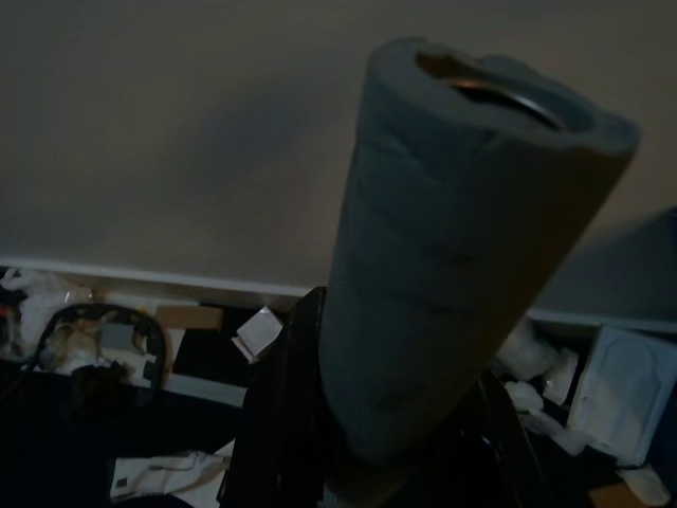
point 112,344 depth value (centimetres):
72.1
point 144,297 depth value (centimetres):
76.1
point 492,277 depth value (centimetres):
5.3
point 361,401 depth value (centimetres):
6.0
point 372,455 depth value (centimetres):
6.7
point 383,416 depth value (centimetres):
6.1
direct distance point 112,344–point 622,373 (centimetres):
77.2
